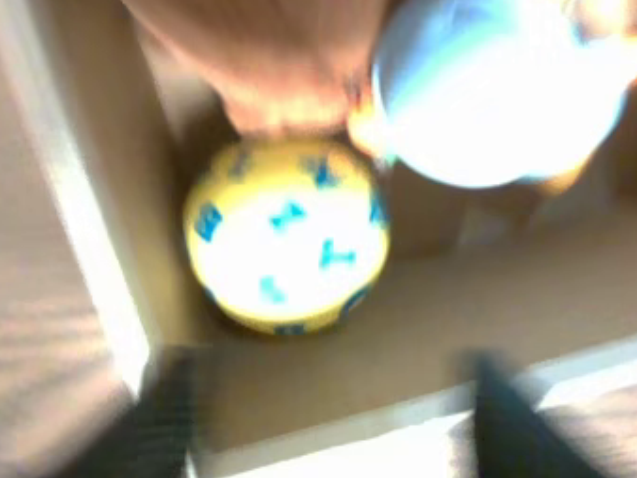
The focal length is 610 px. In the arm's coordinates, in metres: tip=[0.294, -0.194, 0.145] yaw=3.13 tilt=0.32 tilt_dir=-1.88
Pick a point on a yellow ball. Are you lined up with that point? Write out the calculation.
Yellow ball: at (287, 226)
Spot straight below the gripper: (293, 236)
Gap right in the image: about -0.001 m
Gap up in the image: about 0.003 m
Image right, in the arm's axes = (cos(yaw), sin(yaw)) = (cos(3.13), sin(3.13)) = (-1.000, 0.012)
Image up, in the arm's axes = (-sin(yaw), cos(yaw)) = (-0.012, -1.000)
Move = gap right * image right + gap up * image up = -0.001 * (-1.000, 0.012) + 0.003 * (-0.012, -1.000) = (0.001, -0.003) m
Target = tip + move = (0.294, -0.194) + (0.001, -0.003) = (0.295, -0.197) m
Length of the move = sqrt(0.001^2 + (-0.003)^2) = 0.003 m
Lined up (within 0.02 m)? 0.003 < 0.02, so yes
